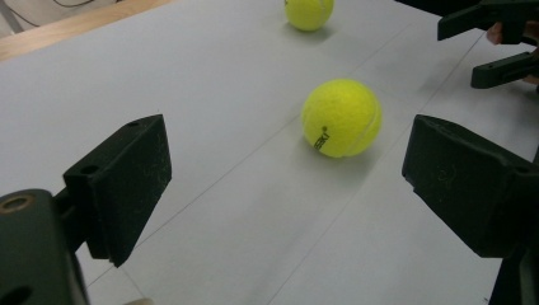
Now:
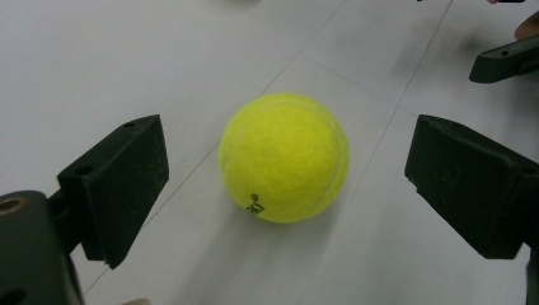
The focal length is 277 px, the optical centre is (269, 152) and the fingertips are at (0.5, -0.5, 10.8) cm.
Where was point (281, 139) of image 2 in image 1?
[342, 96]
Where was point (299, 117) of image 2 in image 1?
[353, 86]
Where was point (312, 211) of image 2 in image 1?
[357, 142]
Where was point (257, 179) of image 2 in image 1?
[327, 116]
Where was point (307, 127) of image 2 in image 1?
[357, 91]
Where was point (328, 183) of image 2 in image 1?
[368, 123]
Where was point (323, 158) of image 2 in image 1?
[366, 108]
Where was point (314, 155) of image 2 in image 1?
[361, 106]
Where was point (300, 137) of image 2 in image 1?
[354, 96]
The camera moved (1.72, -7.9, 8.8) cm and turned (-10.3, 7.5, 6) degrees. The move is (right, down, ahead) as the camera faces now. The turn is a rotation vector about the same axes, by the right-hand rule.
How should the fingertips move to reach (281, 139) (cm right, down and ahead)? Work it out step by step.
In image 1: (342, 96)
Lens distortion: small
Without the rotation = (342, 96) rotated by (10.3, -7.5, -6) degrees = (298, 38)
Parallax in y = 38 - 139 = -101 px
Pixels from centre = 38 - 152 = -114 px
Depth = (focal length * move down - pixels from centre * move ahead) / parallax = (277 * (-7.9) - (-114) * 8.8) / (-101) = (-2188.3 - (-1003.2)) / (-101) = -1185.1 / (-101) = 11.7 cm
Right of the camera = (x - centre x) * depth / focal length = (281 - 269) * 11.7 / 277 = 0.5 cm
Down from the camera = (y - centre y) * depth / focal length = (139 - 152) * 11.7 / 277 = -0.5 cm
From the fingertips = (right, down, depth) - fingertips = (0.5, -0.5, 11.7) - (0.5, -0.5, 10.8) = (0.0, 0.0, 0.9) cm
Between the fingers? maybe
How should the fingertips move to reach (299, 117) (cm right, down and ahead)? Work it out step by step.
In image 1: (353, 86)
Lens distortion: small
Without the rotation = (353, 86) rotated by (10.3, -7.5, -6) degrees = (309, 26)
Parallax in y = 26 - 117 = -91 px
Pixels from centre = 26 - 152 = -126 px
Depth = (focal length * move down - pixels from centre * move ahead) / parallax = (277 * (-7.9) - (-126) * 8.8) / (-91) = (-2188.3 - (-1108.8)) / (-91) = -1079.5 / (-91) = 11.9 cm
Right of the camera = (x - centre x) * depth / focal length = (299 - 269) * 11.9 / 277 = 1.3 cm
Down from the camera = (y - centre y) * depth / focal length = (117 - 152) * 11.9 / 277 = -1.5 cm
From the fingertips = (right, down, depth) - fingertips = (1.3, -1.5, 11.9) - (0.5, -0.5, 10.8) = (0.8, -1.0, 1.1) cm
Between the fingers? maybe
